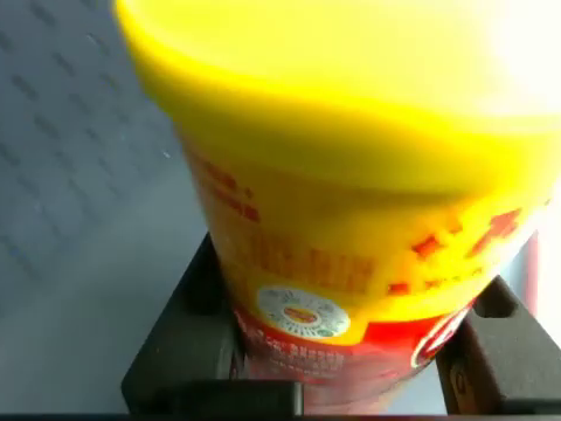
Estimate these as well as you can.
sensor-to-spot at x=28, y=214 distance	233 mm
camera-to-spot at x=39, y=124 distance	222 mm
depth at the spot at x=193, y=214	289 mm
